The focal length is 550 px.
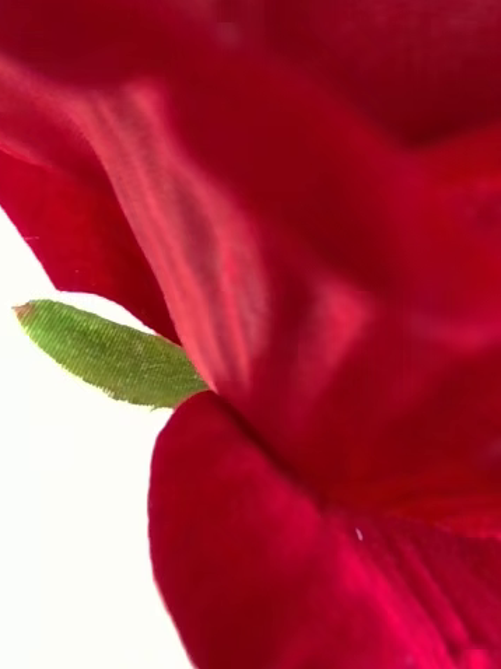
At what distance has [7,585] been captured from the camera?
214 millimetres

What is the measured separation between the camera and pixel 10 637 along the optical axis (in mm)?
227

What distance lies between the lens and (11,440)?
0.188m

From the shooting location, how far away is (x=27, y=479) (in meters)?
0.200

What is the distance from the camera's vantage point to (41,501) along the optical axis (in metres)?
0.209
